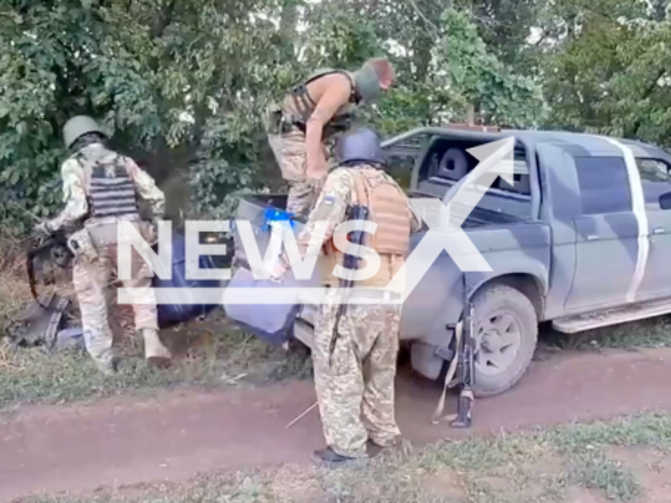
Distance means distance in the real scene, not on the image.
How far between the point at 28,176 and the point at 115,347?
2.04 meters

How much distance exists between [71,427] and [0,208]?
3116mm

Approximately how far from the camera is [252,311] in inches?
177

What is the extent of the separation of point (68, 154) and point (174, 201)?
1126mm

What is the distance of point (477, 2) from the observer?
404 inches

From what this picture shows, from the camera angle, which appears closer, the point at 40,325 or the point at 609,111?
the point at 40,325

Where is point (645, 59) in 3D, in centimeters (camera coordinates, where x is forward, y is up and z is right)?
(799, 201, 324)

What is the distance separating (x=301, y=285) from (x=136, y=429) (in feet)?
4.18

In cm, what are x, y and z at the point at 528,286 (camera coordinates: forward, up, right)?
(512, -24, 130)

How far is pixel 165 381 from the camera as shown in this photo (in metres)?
5.00

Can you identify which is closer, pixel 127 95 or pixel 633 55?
pixel 127 95

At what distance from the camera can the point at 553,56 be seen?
916 cm

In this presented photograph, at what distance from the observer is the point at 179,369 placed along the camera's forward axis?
16.9 ft

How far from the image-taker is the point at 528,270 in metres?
4.91

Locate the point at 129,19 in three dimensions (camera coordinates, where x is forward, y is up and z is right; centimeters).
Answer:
(652, 202, -180)

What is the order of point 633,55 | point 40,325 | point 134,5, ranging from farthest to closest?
point 633,55, point 134,5, point 40,325

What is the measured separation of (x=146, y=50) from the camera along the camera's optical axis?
6.45m

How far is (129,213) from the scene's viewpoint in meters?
5.12

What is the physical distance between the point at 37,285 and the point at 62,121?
1.57 m

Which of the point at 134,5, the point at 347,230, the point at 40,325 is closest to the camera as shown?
the point at 347,230

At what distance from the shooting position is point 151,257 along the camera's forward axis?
5.27 meters

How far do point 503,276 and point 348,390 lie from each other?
5.01 ft
